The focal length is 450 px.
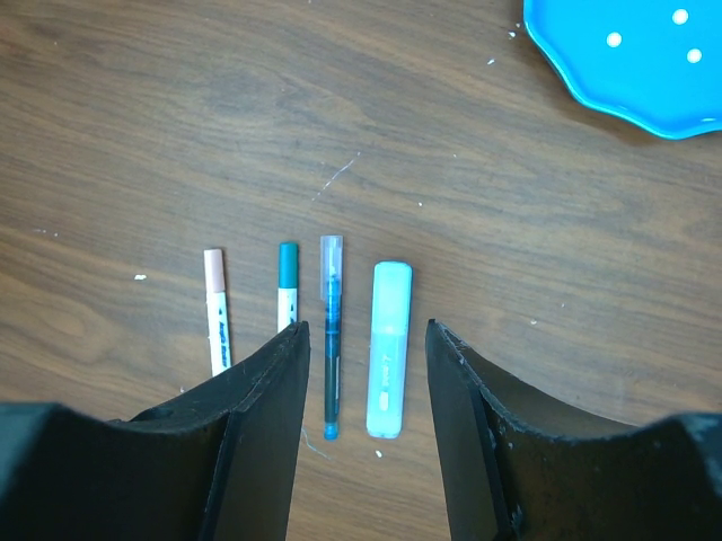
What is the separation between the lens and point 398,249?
29.4cm

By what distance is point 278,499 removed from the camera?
100 millimetres

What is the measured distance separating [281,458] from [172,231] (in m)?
0.253

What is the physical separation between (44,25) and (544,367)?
1.372ft

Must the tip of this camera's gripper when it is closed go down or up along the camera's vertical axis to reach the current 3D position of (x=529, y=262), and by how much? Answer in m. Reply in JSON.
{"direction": "up", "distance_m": 0.028}

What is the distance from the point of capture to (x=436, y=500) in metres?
0.309

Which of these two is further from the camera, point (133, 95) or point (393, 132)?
point (133, 95)

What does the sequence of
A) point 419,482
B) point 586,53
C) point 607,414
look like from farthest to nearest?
point 419,482
point 607,414
point 586,53

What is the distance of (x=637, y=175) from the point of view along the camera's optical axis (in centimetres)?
27.0

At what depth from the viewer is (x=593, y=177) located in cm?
27.3

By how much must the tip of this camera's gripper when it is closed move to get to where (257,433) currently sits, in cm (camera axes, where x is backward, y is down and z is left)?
(6.7, 1.1, 2.0)

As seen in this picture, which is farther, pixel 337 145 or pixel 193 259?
pixel 193 259

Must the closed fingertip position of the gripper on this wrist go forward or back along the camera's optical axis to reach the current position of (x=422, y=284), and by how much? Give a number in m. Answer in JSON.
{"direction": "forward", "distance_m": 0.145}

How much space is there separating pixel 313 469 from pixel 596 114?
0.303 metres

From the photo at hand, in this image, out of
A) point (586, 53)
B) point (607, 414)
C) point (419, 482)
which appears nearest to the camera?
point (586, 53)

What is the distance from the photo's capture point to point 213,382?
3.63 inches

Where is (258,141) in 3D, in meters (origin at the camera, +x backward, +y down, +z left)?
(-0.298, -0.092, 0.075)

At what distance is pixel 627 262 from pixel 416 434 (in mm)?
178

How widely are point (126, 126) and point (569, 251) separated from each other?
12.29 inches

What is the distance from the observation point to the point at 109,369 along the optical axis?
33.1 cm

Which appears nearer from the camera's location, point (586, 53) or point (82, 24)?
point (586, 53)

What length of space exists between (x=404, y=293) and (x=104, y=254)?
22.2 cm

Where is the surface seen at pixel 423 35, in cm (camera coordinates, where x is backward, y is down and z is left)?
(-27.8, -15.3, -3.4)

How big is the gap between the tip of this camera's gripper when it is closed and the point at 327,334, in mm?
152

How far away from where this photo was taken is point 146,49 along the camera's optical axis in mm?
302

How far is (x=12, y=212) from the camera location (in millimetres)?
328

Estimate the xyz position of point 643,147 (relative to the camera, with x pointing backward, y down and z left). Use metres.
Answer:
(-0.268, -0.080, -0.167)
